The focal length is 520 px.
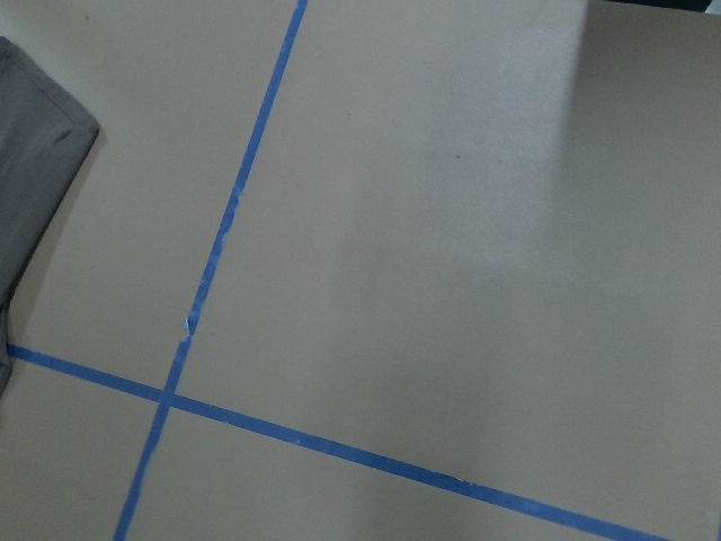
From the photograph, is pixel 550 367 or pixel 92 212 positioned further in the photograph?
pixel 92 212

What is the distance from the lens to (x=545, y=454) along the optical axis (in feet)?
1.180

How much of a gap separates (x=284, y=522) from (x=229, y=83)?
369 millimetres

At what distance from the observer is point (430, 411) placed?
0.378 metres

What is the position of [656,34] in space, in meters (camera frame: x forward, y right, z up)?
(0.419, 0.237, 0.189)

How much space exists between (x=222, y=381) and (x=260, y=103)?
0.794ft

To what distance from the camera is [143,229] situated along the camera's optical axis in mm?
450

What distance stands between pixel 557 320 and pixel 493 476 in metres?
0.119

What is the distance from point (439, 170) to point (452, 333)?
13.1 cm

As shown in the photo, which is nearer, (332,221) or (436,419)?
(436,419)

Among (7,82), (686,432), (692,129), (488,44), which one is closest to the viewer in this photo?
(686,432)

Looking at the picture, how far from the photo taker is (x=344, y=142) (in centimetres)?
44.0

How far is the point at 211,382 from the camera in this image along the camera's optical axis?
40.8 cm

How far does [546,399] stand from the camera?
0.368 metres

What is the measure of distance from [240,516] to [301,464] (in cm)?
5.8

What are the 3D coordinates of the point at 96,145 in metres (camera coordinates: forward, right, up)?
(0.480, -0.245, 0.113)

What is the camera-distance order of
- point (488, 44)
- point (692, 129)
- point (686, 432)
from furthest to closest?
point (488, 44) > point (692, 129) > point (686, 432)

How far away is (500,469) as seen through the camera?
14.25 inches

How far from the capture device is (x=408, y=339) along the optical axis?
0.393 m

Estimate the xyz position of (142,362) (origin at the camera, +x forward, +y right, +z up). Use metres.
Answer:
(0.421, -0.177, -0.076)

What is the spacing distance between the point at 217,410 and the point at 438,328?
0.181 m

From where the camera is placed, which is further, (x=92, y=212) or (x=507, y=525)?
(x=92, y=212)

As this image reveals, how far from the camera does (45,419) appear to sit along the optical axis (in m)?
0.423
